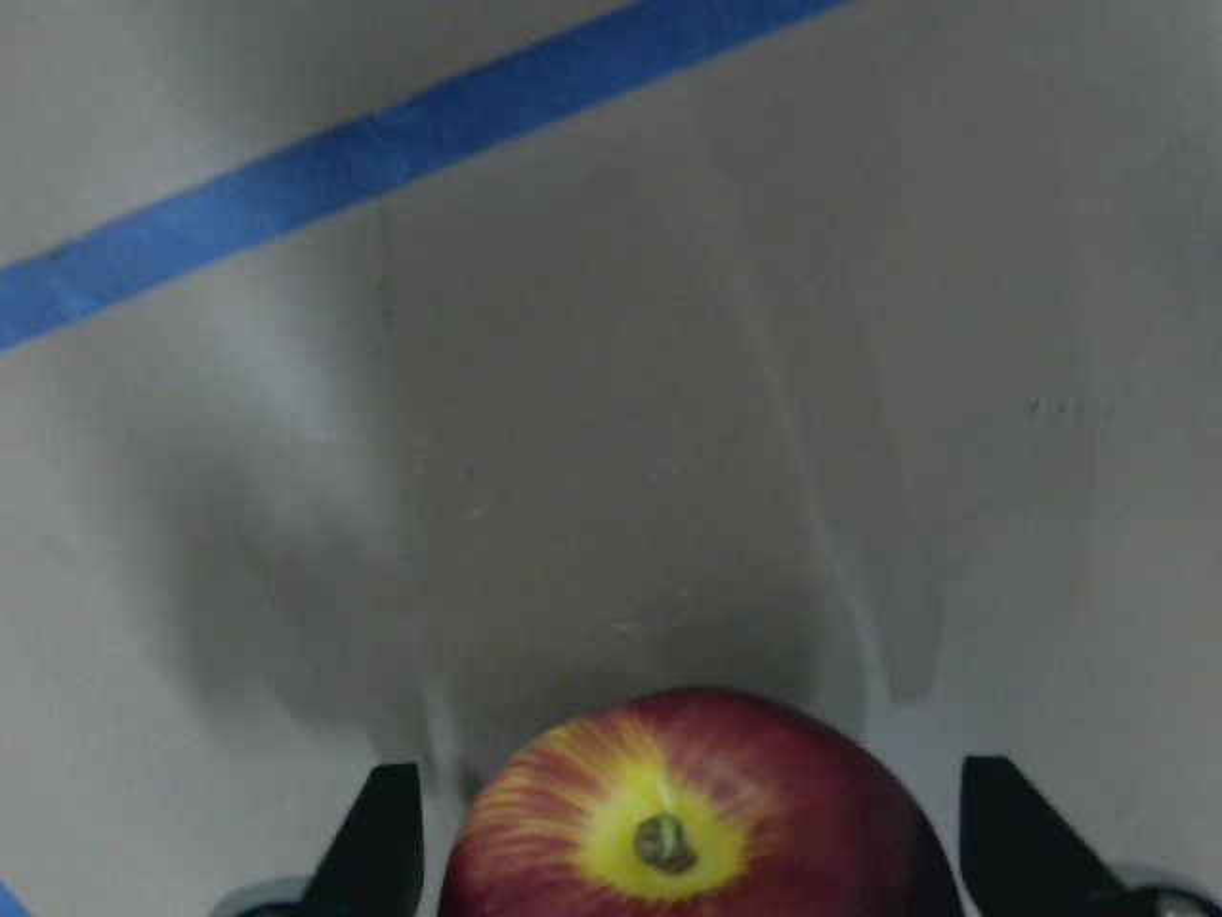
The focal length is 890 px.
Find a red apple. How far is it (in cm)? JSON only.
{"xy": [690, 801], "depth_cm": 11.2}
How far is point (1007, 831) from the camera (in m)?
0.127
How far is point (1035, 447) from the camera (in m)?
0.143
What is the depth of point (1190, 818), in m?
0.178
